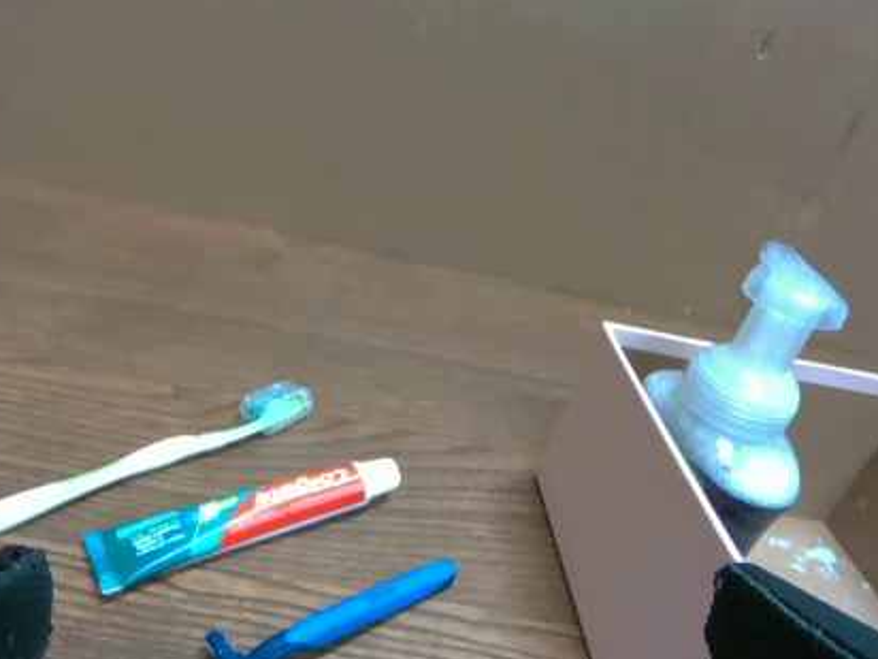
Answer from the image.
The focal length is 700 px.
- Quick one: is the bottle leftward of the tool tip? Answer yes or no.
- No
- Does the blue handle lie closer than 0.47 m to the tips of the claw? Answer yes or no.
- Yes
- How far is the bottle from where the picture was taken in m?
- Approx. 0.266 m
